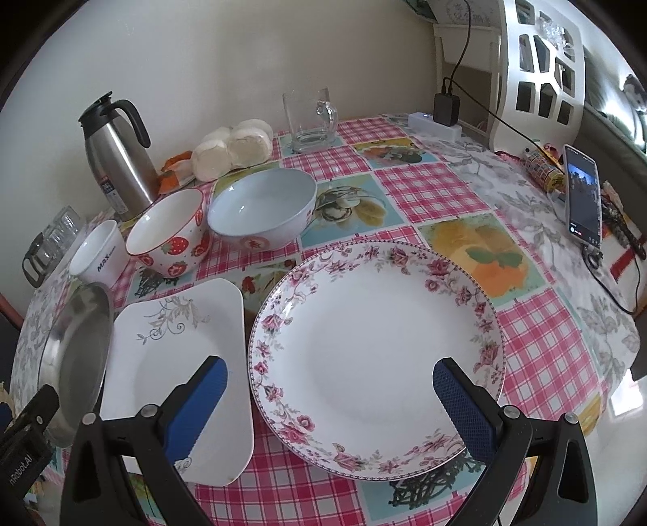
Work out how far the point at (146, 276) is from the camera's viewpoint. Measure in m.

0.269 meters.

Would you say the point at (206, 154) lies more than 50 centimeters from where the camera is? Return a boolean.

False

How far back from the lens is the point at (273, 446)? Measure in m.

0.146 meters.

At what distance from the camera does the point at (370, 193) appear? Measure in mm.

297 millimeters.

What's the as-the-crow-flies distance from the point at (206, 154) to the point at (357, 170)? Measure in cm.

25.6 centimeters.

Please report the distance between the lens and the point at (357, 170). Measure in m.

0.333 meters.

